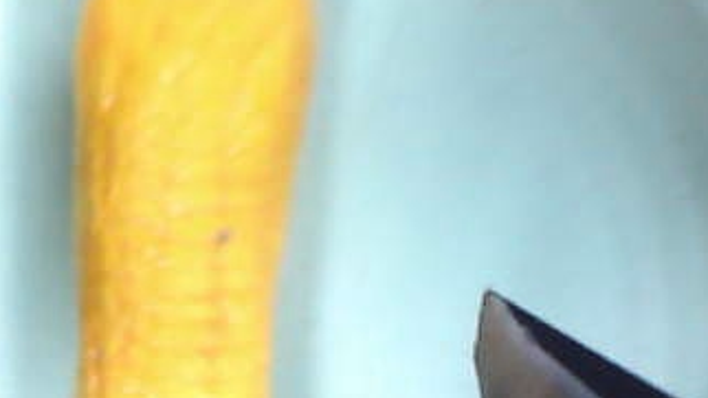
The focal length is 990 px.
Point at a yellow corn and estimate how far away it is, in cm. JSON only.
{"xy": [196, 29], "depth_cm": 14.7}
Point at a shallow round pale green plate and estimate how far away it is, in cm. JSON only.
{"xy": [561, 119], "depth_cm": 18.5}
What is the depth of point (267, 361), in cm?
15.4
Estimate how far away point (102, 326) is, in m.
0.151
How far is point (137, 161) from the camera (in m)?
0.148
